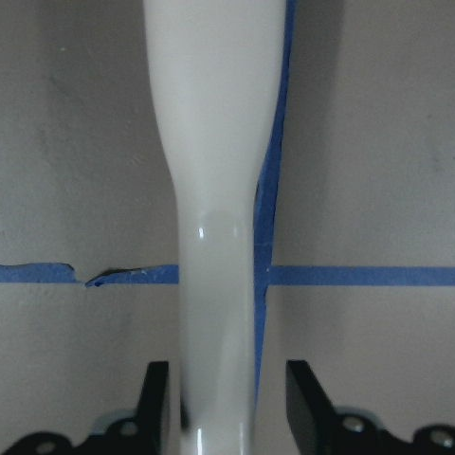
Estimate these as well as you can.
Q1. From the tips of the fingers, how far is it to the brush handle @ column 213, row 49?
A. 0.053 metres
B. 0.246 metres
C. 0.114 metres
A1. C

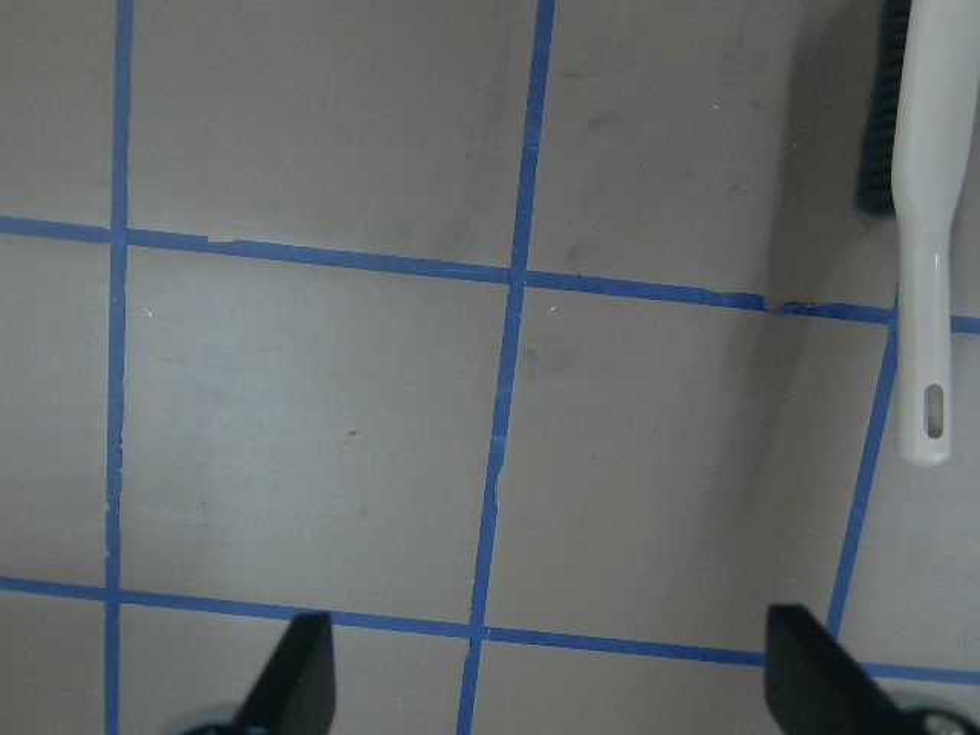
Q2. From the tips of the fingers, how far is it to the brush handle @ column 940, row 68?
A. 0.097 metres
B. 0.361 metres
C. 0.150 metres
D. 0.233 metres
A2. B

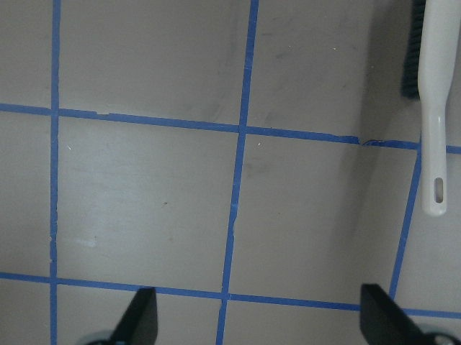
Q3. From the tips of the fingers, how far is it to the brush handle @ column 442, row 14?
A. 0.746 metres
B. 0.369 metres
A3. B

